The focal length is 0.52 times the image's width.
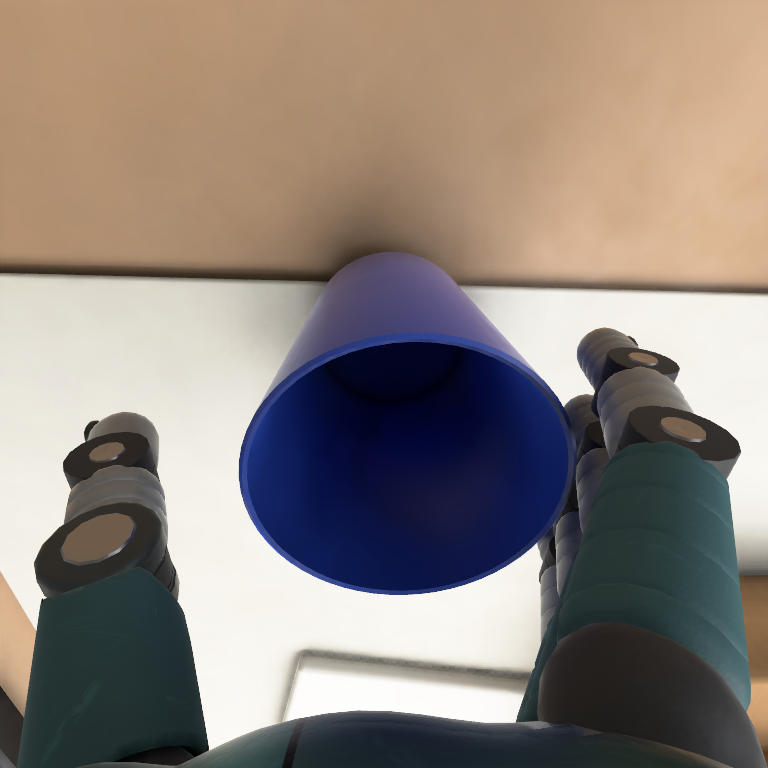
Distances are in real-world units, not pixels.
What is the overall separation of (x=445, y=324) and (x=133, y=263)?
0.166 m

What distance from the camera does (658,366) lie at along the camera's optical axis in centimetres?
10.1

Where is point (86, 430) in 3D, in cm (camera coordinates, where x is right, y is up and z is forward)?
(-9.3, -1.5, 13.2)

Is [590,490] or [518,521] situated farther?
[518,521]

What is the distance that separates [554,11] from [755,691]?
49.5 centimetres

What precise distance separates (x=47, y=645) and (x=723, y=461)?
11.6cm

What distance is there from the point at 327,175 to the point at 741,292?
20.5 cm

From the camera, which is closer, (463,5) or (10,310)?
(463,5)

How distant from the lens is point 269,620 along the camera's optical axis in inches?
12.14

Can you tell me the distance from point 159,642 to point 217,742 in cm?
45.0

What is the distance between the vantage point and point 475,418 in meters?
0.168

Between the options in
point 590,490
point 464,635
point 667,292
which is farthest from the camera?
point 464,635

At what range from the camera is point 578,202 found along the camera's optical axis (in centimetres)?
18.4

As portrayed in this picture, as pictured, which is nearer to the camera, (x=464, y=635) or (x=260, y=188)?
(x=260, y=188)

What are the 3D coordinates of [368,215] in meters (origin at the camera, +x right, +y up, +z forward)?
(-0.007, 0.074, 0.185)

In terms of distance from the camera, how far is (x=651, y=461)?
0.067m

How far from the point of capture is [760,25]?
15.7 centimetres

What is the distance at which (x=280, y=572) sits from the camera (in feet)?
0.931

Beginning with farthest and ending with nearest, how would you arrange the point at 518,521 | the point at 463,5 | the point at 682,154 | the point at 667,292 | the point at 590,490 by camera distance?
the point at 667,292 > the point at 682,154 > the point at 463,5 > the point at 518,521 > the point at 590,490

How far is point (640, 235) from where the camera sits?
192 mm

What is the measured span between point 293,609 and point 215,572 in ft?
0.208

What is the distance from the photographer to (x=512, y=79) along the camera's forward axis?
16.3 centimetres

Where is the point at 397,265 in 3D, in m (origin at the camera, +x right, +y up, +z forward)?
(0.005, 0.043, 0.154)
